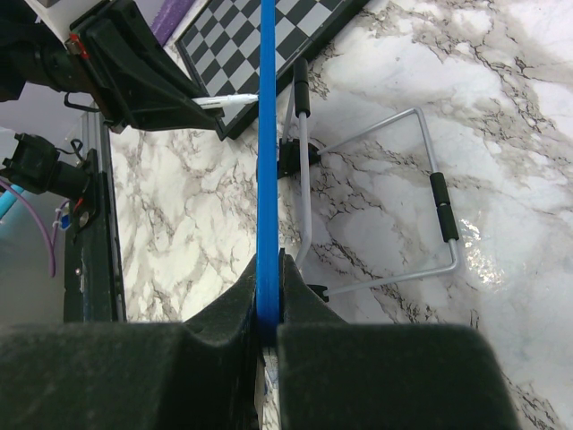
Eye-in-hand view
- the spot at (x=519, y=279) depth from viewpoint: 22.4 cm
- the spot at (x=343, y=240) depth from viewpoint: 31.1 cm
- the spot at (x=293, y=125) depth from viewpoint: 39.9 cm
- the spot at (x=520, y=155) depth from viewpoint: 24.8 cm
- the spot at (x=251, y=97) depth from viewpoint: 30.6 cm
